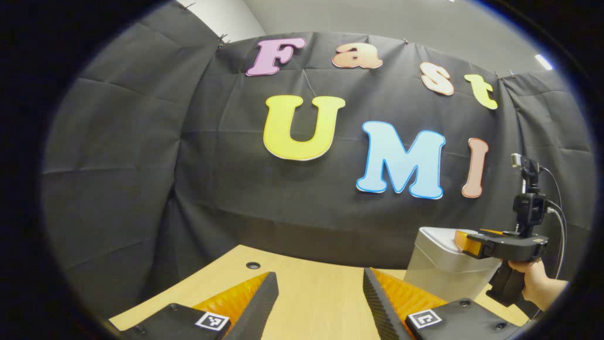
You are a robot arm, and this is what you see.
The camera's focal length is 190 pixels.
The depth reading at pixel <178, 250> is 88.4 centimetres.
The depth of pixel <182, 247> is 87.8 centimetres.
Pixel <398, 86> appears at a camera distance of 73.9 centimetres.
